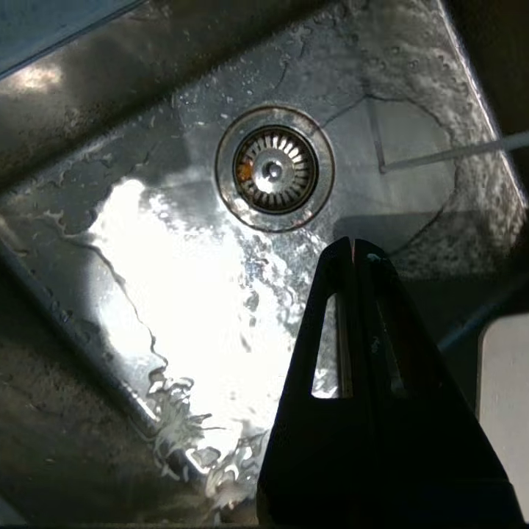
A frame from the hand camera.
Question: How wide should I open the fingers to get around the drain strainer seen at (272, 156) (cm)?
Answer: approx. 11.5 centimeters

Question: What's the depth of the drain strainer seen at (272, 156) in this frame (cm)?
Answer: approx. 45.7 centimeters

